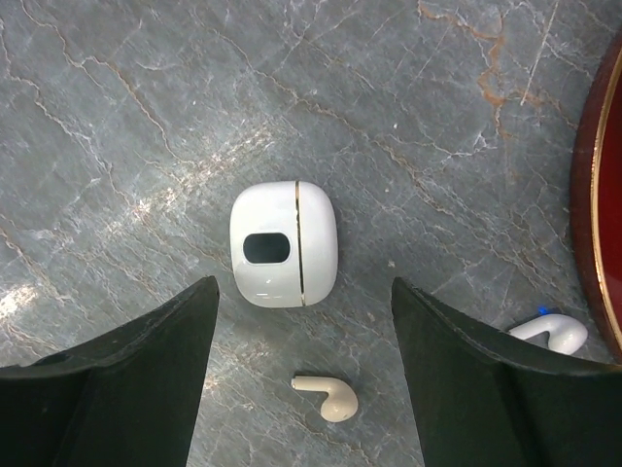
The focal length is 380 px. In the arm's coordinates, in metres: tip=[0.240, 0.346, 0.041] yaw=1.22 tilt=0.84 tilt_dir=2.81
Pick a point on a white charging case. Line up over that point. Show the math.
White charging case: pixel (284, 226)
Spot straight below the gripper: (304, 285)
Gap right in the image ≈ -0.008 m
Gap up in the image ≈ 0.024 m
Image right, in the arm's axes = (cos(yaw), sin(yaw)) = (cos(1.22), sin(1.22)) = (0.344, 0.939)
Image up, in the arm's axes = (-sin(yaw), cos(yaw)) = (-0.939, 0.344)
Move = gap right × image right + gap up × image up = -0.008 × (0.344, 0.939) + 0.024 × (-0.939, 0.344) = (-0.025, 0.001) m
Goal = tip + move = (0.240, 0.346) + (-0.025, 0.001) = (0.215, 0.347) m
Length of the move = √((-0.025)² + 0.001²) = 0.025 m
Already lined up (within 0.02 m)? 0.025 ≥ 0.02, so no
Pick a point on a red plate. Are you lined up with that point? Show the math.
Red plate: pixel (597, 161)
Spot straight below the gripper: (304, 285)
Gap right in the image ≈ 0.112 m
Gap up in the image ≈ 0.048 m
Image right, in the arm's axes = (cos(yaw), sin(yaw)) = (cos(1.22), sin(1.22)) = (0.344, 0.939)
Image up, in the arm's axes = (-sin(yaw), cos(yaw)) = (-0.939, 0.344)
Move = gap right × image right + gap up × image up = 0.112 × (0.344, 0.939) + 0.048 × (-0.939, 0.344) = (-0.007, 0.122) m
Goal = tip + move = (0.240, 0.346) + (-0.007, 0.122) = (0.233, 0.468) m
Length of the move = √((-0.007)² + 0.122²) = 0.122 m
Lined up (within 0.02 m)? 0.122 ≥ 0.02, so no
